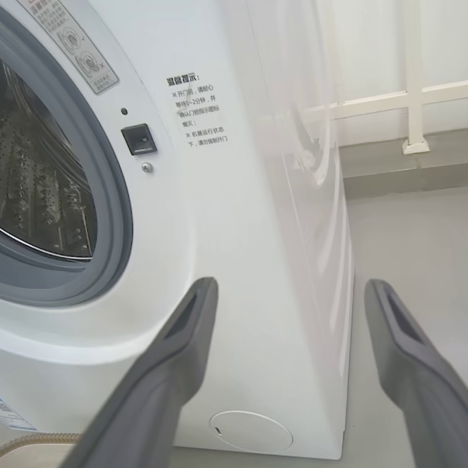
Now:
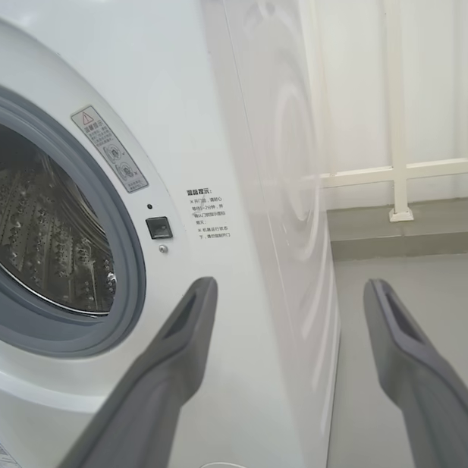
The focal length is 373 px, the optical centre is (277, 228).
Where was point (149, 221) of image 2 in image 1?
[126, 132]
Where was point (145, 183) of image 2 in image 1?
[115, 79]
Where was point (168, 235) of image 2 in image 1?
[150, 149]
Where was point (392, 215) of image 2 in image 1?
[406, 147]
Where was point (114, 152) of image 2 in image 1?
[72, 37]
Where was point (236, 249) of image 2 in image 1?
[236, 157]
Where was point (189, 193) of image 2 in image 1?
[170, 82]
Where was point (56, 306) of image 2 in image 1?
[43, 253]
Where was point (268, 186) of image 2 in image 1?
[273, 81]
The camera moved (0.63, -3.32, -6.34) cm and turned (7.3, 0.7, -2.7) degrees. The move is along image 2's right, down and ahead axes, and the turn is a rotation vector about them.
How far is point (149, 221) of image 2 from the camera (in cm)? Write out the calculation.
Match in image 1: (126, 132)
Lens distortion: small
Without the rotation = (126, 132) rotated by (-7.3, -0.7, 2.7) degrees = (128, 174)
Disparity in y = 174 - 221 = -47 px
Pixels from centre = 174 - 228 = -54 px
Depth = (focal length * move down - pixels from centre * move ahead) / disparity = (373 * (-3.32) - (-54) * (-6.34)) / (-47) = (-1238.36 - 342.36) / (-47) = -1580.72 / (-47) = 33.6 cm
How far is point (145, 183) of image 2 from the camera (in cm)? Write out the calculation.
Match in image 1: (115, 79)
Lens distortion: small
Without the rotation = (115, 79) rotated by (-7.3, -0.7, 2.7) degrees = (122, 124)
Disparity in y = 124 - 183 = -59 px
Pixels from centre = 124 - 228 = -104 px
Depth = (focal length * move down - pixels from centre * move ahead) / disparity = (373 * (-3.32) - (-104) * (-6.34)) / (-59) = (-1238.36 - 659.36) / (-59) = -1897.72 / (-59) = 32.2 cm
